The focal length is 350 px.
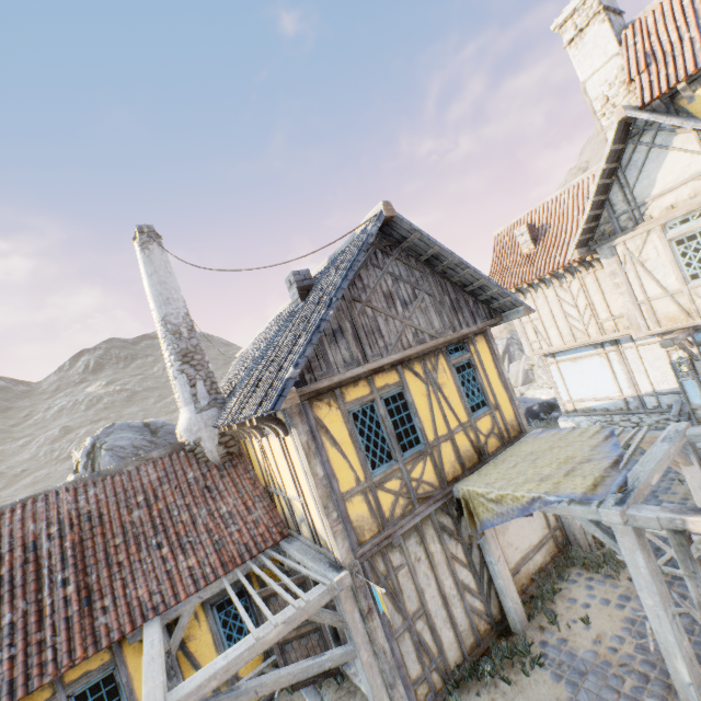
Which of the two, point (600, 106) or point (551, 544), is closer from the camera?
point (551, 544)

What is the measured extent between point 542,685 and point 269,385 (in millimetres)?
6789

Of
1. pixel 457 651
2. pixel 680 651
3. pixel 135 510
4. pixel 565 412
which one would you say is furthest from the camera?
pixel 565 412

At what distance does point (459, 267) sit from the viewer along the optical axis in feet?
26.2

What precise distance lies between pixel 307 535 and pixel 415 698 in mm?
3152

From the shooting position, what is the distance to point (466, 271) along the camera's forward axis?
7984 millimetres

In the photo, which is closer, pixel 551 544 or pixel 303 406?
pixel 303 406

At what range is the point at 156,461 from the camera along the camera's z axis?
9180 millimetres

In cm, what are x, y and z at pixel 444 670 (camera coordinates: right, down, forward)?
(170, 580, 635)

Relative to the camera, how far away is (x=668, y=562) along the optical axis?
7324 millimetres

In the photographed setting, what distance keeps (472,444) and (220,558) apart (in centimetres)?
603

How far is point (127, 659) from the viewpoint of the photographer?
6578 millimetres

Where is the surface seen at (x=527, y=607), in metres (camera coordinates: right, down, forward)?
(3.78, 5.49, 7.49)

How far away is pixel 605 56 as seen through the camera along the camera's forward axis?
11.1m

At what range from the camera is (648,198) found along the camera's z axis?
31.8 feet

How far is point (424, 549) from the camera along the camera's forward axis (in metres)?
6.73

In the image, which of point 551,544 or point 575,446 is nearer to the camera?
point 575,446

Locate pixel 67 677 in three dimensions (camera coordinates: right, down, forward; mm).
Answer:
(-4964, 5732, 6145)

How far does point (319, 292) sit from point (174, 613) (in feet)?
22.8

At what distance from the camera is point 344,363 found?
649 centimetres

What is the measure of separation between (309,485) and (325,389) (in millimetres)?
1713

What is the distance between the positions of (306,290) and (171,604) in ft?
23.1

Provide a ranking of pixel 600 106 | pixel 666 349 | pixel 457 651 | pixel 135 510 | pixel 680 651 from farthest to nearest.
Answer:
1. pixel 600 106
2. pixel 666 349
3. pixel 135 510
4. pixel 457 651
5. pixel 680 651
